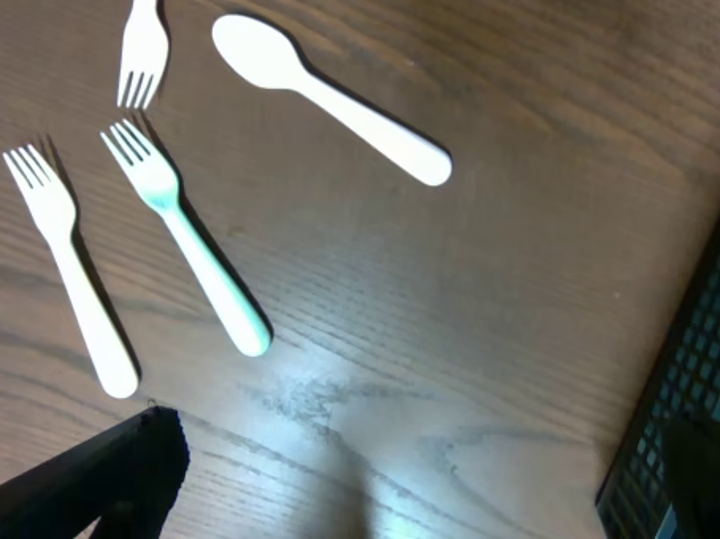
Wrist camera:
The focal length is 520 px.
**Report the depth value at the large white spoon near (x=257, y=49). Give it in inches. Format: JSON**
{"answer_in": 12.0}

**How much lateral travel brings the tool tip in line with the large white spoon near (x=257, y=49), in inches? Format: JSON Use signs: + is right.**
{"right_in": -3.7}

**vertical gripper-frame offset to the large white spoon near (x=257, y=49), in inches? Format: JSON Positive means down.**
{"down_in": -1.9}

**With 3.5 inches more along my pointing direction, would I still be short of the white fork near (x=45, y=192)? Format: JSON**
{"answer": true}

